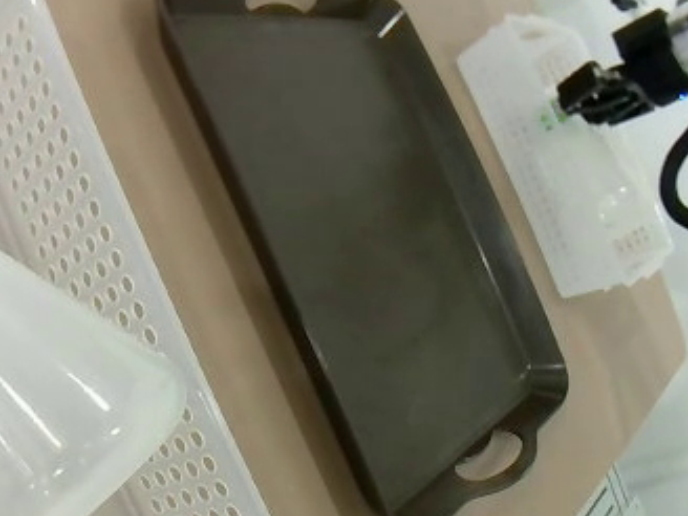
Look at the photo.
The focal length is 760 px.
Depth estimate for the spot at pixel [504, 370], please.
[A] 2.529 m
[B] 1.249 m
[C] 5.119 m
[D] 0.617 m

[D] 0.617 m

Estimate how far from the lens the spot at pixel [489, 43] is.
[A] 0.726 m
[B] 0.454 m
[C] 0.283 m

[A] 0.726 m

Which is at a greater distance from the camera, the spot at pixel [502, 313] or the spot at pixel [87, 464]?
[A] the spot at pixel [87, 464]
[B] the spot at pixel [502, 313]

[B] the spot at pixel [502, 313]

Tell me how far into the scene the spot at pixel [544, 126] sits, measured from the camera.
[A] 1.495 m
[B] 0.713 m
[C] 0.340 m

[B] 0.713 m

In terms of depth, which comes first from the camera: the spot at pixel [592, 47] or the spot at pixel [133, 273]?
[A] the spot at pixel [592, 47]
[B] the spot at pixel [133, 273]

[B] the spot at pixel [133, 273]

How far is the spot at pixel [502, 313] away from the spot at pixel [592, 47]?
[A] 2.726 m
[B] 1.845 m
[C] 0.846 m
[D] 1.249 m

[D] 1.249 m

